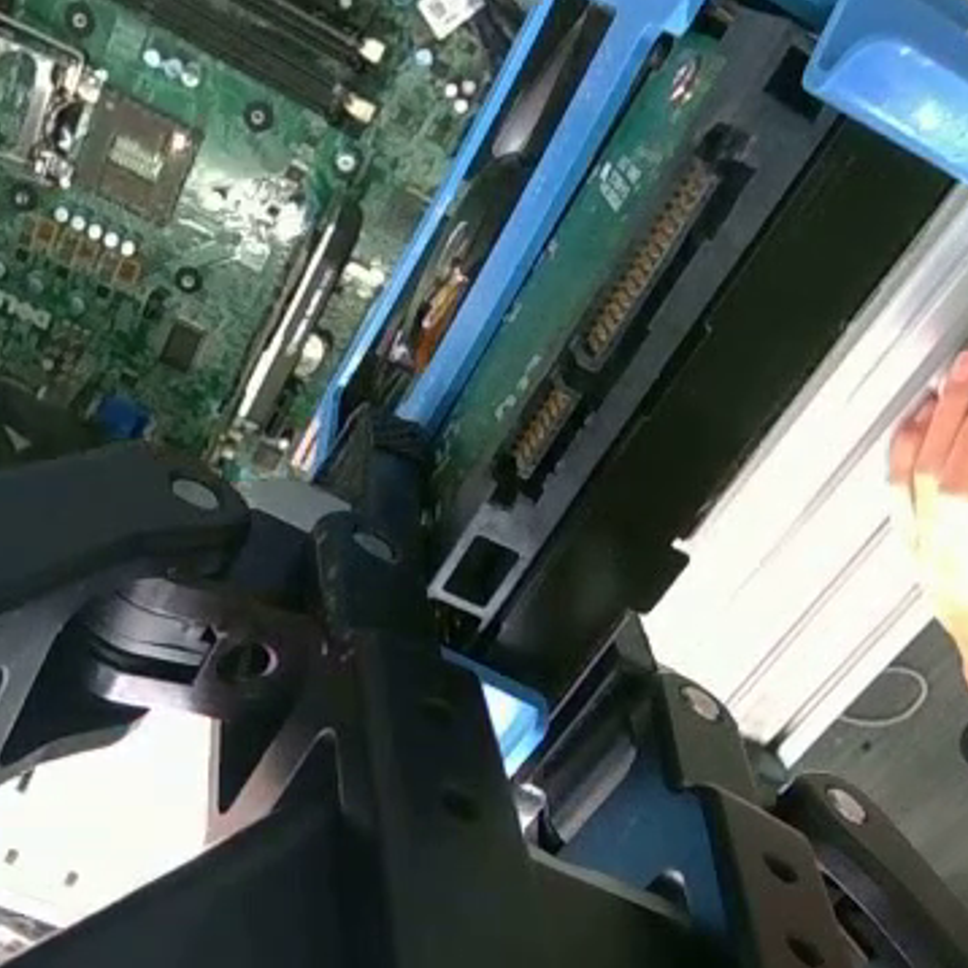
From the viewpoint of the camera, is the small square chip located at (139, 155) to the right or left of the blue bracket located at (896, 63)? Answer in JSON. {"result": "left"}
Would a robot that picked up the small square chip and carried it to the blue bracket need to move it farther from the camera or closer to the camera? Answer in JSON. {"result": "closer"}
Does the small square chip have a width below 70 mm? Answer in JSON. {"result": true}
